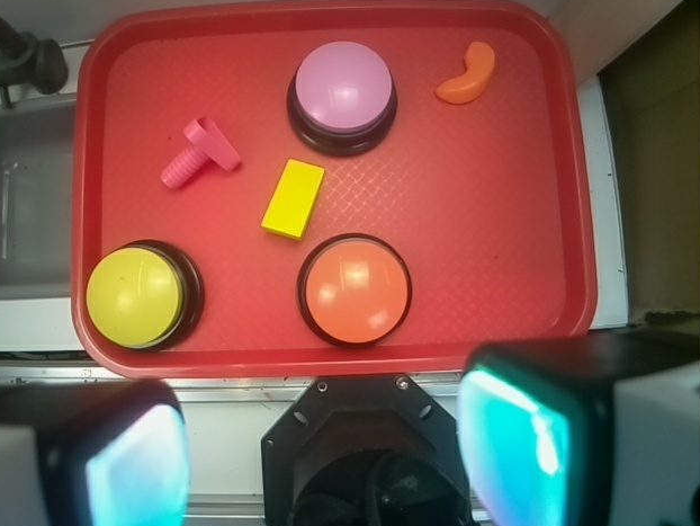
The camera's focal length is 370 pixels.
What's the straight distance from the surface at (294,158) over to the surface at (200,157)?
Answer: 7.2 centimeters
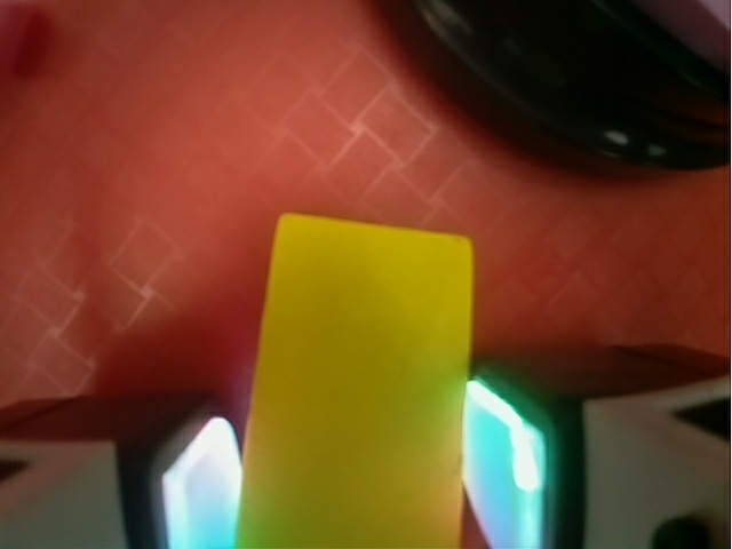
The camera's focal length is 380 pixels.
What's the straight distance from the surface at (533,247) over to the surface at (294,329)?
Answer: 4.1 centimeters
